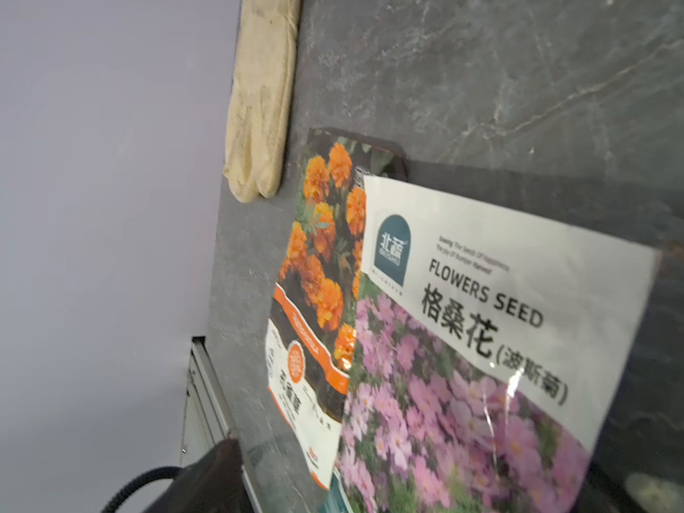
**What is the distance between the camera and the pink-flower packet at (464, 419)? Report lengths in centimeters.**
~11.0 cm

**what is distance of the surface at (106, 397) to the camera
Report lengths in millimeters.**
~497 mm

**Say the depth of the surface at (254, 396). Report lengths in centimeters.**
~30.5 cm

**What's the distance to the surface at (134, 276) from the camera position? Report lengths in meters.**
~0.473 m

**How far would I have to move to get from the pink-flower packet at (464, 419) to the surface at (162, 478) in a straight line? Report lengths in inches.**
~13.8 in

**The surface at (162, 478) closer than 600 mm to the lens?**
yes

